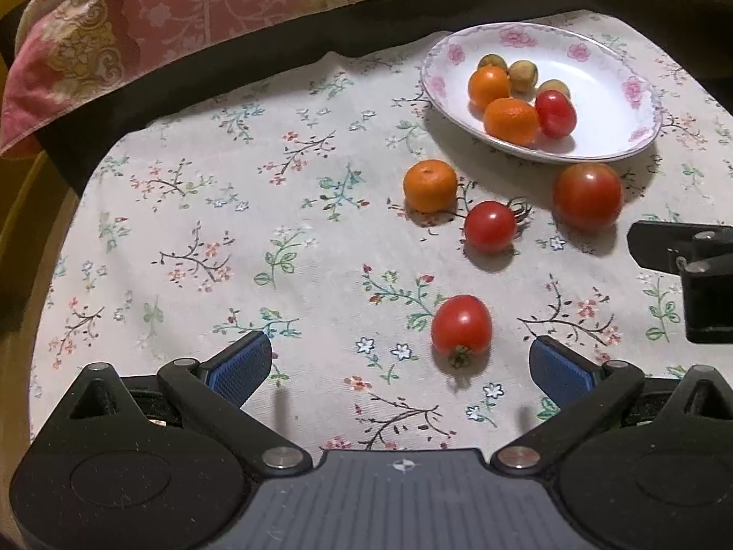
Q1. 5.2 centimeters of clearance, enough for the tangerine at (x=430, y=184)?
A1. Yes

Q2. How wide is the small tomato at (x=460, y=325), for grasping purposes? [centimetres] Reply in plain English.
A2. Somewhere near 3.0 centimeters.

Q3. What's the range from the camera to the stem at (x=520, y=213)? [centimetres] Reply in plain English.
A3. Approximately 22.8 centimeters.

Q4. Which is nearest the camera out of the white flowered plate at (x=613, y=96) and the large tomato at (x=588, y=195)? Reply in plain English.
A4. The large tomato is in front.

